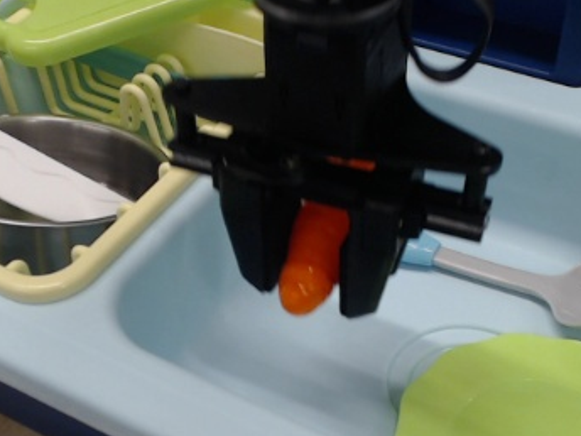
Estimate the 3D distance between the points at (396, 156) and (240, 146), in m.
0.051
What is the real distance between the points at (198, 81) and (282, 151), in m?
0.033
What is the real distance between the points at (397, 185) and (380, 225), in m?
0.013
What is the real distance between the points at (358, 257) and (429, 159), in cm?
4.1
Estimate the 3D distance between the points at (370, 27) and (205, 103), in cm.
6.2
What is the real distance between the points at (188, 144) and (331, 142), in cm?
5.5
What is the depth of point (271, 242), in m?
0.335
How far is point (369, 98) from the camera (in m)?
0.285
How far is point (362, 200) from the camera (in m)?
0.309
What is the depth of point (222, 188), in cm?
31.3
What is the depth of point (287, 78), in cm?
28.0
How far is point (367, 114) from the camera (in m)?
0.287
